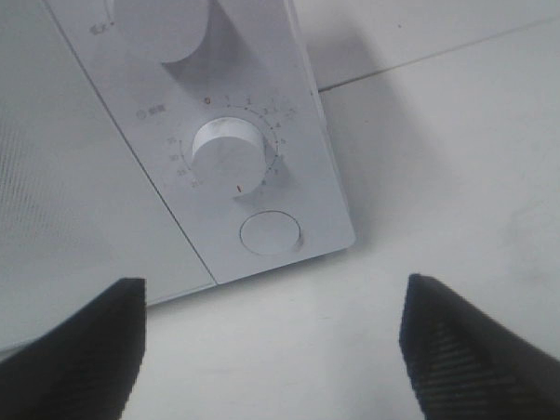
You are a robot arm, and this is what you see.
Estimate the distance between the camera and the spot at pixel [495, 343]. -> 0.09 m
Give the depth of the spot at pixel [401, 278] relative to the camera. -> 0.28 m
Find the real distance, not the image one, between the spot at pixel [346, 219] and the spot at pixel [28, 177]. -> 0.17 m
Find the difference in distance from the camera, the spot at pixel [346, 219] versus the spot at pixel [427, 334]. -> 0.16 m
